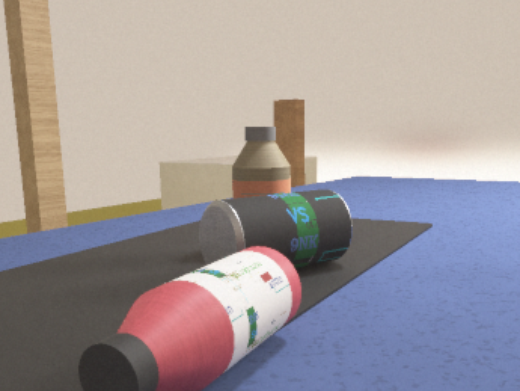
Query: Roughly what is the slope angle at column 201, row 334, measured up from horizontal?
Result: Approximately 68 degrees
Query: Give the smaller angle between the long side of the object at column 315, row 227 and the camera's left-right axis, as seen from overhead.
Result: Approximately 36 degrees
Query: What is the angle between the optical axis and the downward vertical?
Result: Approximately 83 degrees
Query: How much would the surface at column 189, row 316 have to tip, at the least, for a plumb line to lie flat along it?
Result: Approximately 42 degrees
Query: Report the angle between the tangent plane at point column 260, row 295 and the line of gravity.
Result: Approximately 27 degrees
